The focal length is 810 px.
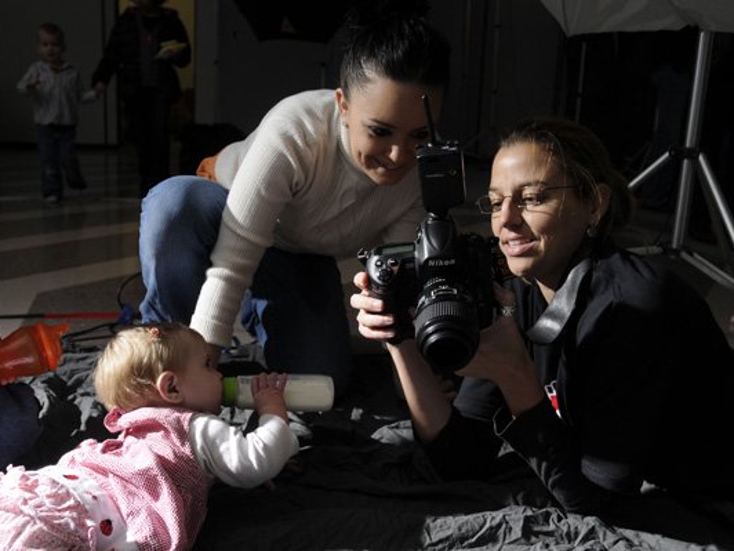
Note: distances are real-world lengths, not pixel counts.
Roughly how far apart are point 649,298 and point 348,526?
0.49m

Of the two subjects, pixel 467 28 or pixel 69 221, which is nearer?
pixel 69 221

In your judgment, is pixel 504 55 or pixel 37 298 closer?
pixel 37 298

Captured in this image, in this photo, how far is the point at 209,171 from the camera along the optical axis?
1.72 m

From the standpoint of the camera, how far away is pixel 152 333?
3.61ft

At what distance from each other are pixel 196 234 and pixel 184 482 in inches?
25.3

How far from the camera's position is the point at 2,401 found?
117 cm

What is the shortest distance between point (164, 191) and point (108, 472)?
0.74m

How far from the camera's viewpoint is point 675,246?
206cm

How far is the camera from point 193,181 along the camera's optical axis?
5.24ft

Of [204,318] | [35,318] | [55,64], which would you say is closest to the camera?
[204,318]

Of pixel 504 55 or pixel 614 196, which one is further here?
pixel 504 55

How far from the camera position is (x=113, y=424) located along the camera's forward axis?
3.51 ft

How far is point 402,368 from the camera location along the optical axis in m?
1.06

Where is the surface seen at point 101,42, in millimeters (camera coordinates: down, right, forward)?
(-2113, -2407, 7292)

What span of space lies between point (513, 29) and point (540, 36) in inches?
7.7

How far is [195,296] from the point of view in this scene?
5.12 feet

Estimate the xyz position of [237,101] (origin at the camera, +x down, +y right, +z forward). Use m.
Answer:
(-1.14, -0.85, 5.29)

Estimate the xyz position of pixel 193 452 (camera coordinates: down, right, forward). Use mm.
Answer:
(229, -224, 1043)

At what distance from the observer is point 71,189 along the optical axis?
4429 millimetres

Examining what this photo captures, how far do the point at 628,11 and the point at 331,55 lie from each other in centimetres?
371

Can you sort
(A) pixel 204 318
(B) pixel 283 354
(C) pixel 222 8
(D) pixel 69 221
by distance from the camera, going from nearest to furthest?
(A) pixel 204 318
(B) pixel 283 354
(D) pixel 69 221
(C) pixel 222 8

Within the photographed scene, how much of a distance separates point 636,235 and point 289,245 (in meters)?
2.08
